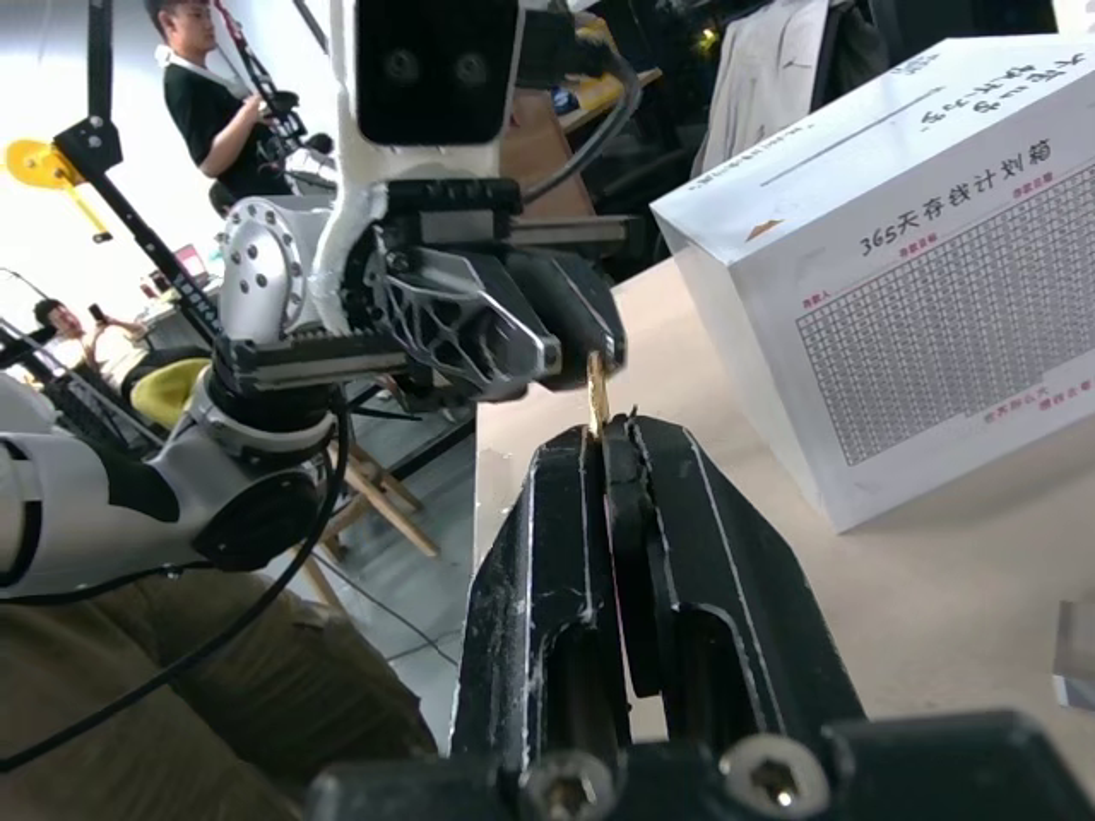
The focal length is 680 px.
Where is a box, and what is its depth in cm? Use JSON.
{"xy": [887, 264], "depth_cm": 25.6}
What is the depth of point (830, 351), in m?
0.270
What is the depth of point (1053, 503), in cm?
28.9
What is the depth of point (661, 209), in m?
0.348
